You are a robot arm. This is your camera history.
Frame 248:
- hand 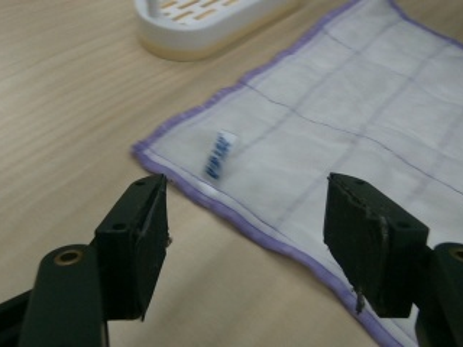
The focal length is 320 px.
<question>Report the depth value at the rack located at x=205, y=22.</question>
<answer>It's 21.6 cm away.</answer>
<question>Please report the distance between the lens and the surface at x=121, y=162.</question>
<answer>The depth is 17.3 cm.</answer>
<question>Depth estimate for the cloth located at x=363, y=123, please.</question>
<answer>That's 21.2 cm.</answer>
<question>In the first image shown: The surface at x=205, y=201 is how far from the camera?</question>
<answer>Close to 16.6 cm.</answer>
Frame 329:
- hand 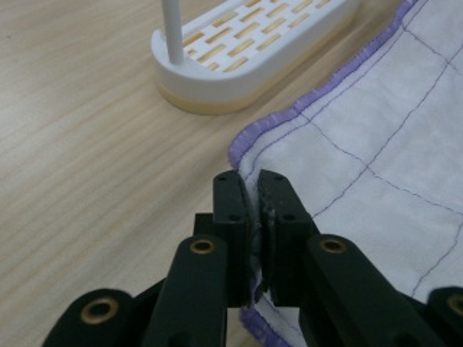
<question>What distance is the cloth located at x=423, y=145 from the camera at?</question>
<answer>The cloth located at x=423, y=145 sits about 15.9 cm away.</answer>
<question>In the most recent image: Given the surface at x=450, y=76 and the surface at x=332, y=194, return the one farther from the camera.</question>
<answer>I'd go with the surface at x=450, y=76.</answer>
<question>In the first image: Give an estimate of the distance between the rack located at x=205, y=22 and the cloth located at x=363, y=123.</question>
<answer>~12.8 cm</answer>
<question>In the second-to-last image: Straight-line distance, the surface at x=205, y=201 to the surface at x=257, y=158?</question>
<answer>roughly 4.2 cm</answer>
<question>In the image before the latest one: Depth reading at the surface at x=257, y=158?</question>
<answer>That's 18.6 cm.</answer>
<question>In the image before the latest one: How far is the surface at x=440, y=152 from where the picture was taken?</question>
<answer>Somewhere near 20.6 cm.</answer>
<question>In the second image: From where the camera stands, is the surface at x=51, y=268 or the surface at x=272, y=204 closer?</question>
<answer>The surface at x=272, y=204 is nearer.</answer>
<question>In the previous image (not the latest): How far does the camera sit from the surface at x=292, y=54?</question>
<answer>24.6 cm or so.</answer>
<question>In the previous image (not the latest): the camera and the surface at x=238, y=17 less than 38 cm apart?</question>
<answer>yes</answer>
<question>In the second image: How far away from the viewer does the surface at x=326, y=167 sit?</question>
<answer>13.8 cm or so.</answer>
